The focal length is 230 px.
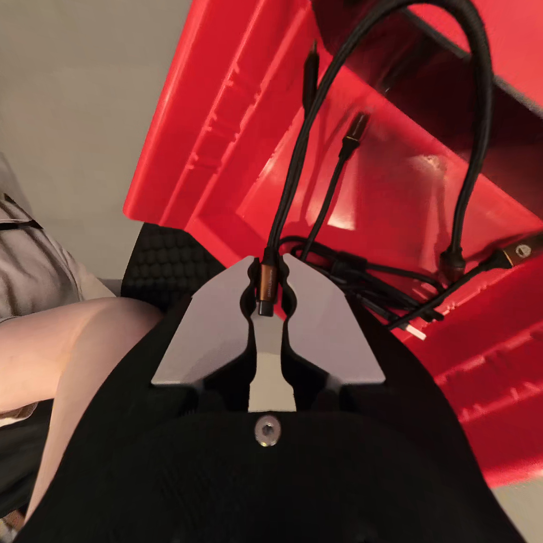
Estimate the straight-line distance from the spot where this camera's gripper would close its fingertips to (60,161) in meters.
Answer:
0.33

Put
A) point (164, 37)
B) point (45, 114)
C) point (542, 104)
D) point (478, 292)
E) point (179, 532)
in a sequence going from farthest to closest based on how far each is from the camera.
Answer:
point (45, 114) > point (164, 37) > point (478, 292) > point (542, 104) > point (179, 532)

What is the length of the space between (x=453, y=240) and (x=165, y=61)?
0.882 ft

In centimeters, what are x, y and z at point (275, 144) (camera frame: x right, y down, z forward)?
(0.3, -10.0, 17.9)

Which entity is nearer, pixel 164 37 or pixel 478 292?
pixel 478 292

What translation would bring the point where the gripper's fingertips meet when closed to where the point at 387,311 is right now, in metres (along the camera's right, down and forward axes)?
(0.086, 0.036, 0.021)

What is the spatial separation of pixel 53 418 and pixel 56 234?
0.28m

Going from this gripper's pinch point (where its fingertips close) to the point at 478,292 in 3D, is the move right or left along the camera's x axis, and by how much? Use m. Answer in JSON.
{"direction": "right", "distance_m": 0.145}

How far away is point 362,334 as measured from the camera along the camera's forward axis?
0.08m

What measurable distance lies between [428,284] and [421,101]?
0.11m

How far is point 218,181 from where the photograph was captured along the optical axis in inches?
6.32

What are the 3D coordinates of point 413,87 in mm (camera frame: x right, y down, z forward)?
(69, -89, 111)

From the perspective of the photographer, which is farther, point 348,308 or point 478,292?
point 478,292

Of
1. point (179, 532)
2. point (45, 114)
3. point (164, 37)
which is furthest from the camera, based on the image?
point (45, 114)

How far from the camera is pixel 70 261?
0.40 meters

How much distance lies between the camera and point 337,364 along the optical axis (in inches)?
2.70

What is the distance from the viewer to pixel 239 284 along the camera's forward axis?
0.337ft

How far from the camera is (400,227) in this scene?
166 millimetres

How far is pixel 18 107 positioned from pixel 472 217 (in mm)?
503

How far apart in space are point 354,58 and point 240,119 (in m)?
0.07

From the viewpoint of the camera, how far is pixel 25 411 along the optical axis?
26.0cm

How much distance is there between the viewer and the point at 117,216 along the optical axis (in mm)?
276

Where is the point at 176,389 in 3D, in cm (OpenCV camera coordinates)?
(-2.6, 3.2, 6.2)

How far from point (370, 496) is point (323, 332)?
0.04m

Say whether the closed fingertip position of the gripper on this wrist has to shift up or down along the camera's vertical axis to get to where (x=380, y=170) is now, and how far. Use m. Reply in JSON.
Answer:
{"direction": "up", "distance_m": 0.065}

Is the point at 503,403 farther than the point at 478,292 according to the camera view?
No

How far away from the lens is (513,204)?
140mm
